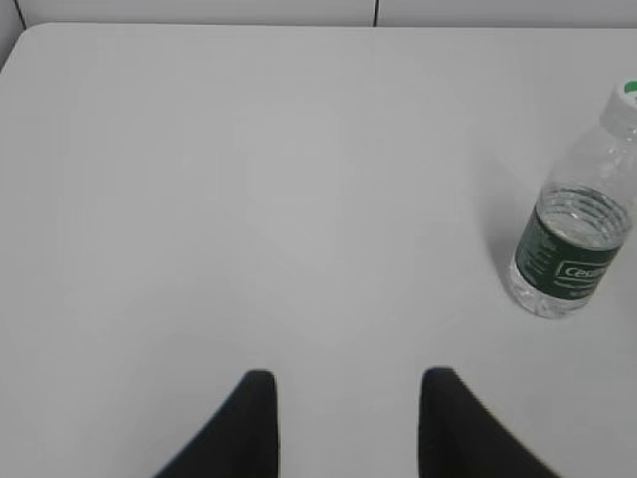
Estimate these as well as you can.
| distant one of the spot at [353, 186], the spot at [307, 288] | the spot at [353, 186] |
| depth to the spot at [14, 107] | 608 mm |
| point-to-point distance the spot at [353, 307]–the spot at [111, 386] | 172 mm |
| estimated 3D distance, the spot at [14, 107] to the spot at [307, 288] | 364 mm |
